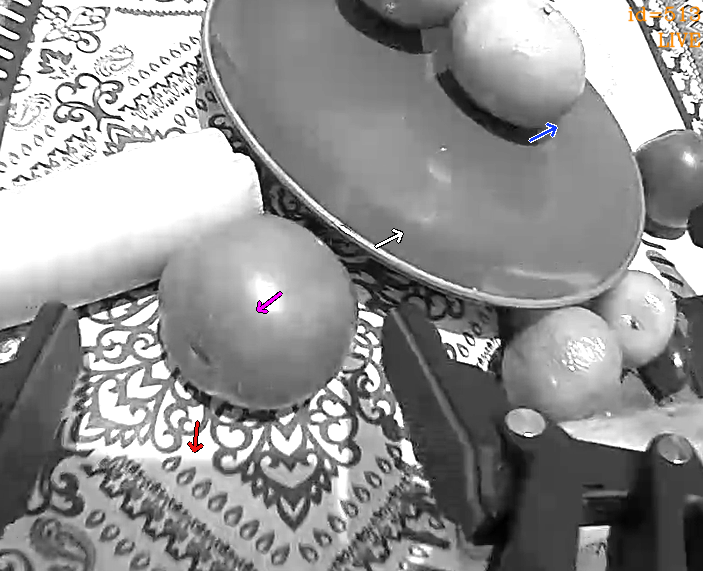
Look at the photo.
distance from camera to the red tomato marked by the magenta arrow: 11.2 centimeters
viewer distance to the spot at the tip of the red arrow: 12.7 centimeters
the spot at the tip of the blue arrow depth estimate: 23.2 centimeters
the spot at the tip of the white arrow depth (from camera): 16.9 centimeters
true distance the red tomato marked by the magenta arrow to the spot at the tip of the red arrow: 4.3 centimeters
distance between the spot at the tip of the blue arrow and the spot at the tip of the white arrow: 11.4 centimeters
